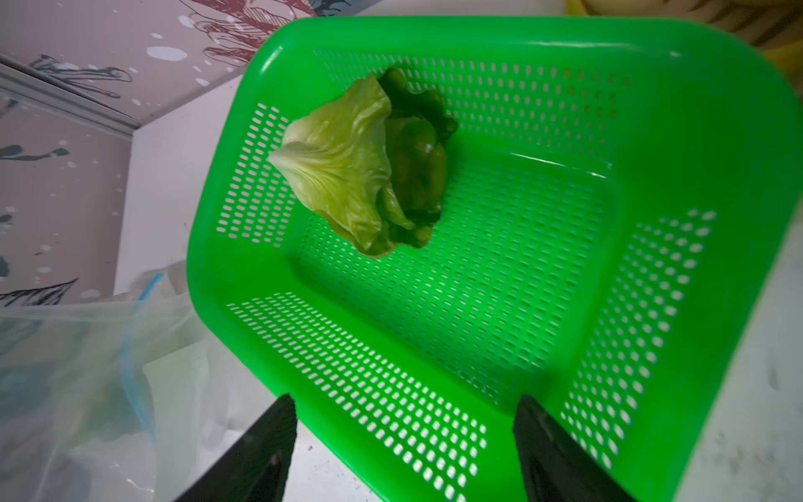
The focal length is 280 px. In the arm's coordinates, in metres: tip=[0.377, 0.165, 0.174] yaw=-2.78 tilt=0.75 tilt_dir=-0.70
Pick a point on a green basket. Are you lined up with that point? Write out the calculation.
Green basket: pixel (578, 290)
Spot straight below the gripper: (482, 346)
Gap right in the picture ~ 0.073 m
Gap up in the picture ~ 0.043 m
Picture right, in the arm's axes = (cos(yaw), sin(yaw)) = (cos(-2.78), sin(-2.78)) = (-0.935, -0.354)
Picture up, in the arm's axes = (-sin(yaw), cos(yaw)) = (0.354, -0.935)
Move = gap right * picture right + gap up * picture up = 0.073 * (-0.935, -0.354) + 0.043 * (0.354, -0.935) = (-0.053, -0.066) m
Target = tip + move = (0.377, 0.165) + (-0.053, -0.066) = (0.324, 0.099) m
Distance to move = sqrt((-0.053)**2 + (-0.066)**2) = 0.085 m
Lined up (within 0.02 m)? 0.085 >= 0.02, so no
